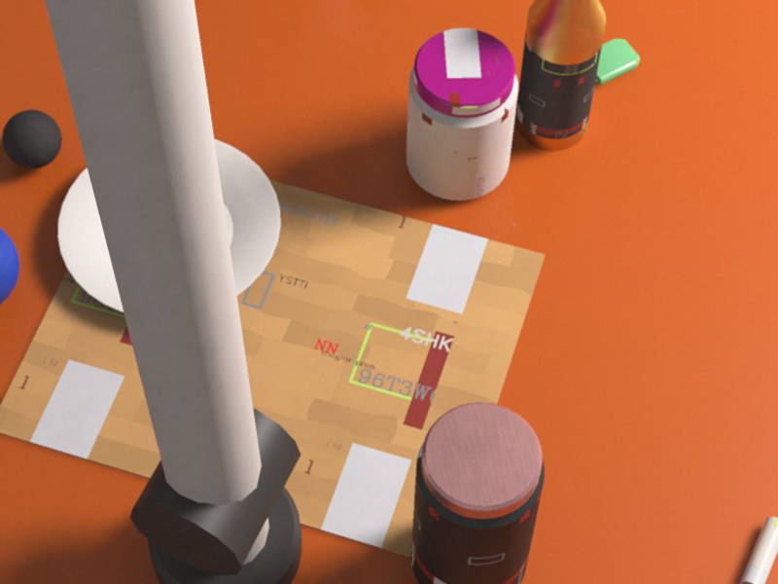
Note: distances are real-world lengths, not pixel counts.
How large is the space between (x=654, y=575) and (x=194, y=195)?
50.0 centimetres

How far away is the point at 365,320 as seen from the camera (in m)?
1.21

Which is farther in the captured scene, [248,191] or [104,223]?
[248,191]

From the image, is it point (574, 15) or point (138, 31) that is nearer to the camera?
point (138, 31)

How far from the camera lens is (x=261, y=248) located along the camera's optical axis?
4.002 ft

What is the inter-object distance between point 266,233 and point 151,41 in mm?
577

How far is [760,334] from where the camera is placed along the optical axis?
120.7 cm

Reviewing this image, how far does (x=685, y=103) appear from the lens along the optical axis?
1.31 meters

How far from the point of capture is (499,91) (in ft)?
3.85

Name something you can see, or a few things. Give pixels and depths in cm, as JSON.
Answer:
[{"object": "plug", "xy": [616, 60], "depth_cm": 132.0}, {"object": "jar", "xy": [476, 496], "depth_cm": 96.9}]

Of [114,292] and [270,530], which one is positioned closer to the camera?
[270,530]

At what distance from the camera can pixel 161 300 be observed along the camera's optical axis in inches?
31.55

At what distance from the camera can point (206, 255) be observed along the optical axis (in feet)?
2.58

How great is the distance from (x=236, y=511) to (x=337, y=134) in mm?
386

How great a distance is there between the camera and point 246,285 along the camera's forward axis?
1201 millimetres

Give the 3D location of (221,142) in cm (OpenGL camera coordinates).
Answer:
(-12.2, 10.9, -126.5)

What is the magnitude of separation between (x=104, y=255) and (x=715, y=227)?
437mm

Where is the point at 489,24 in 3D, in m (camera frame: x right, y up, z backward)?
(0.078, 0.207, -1.349)
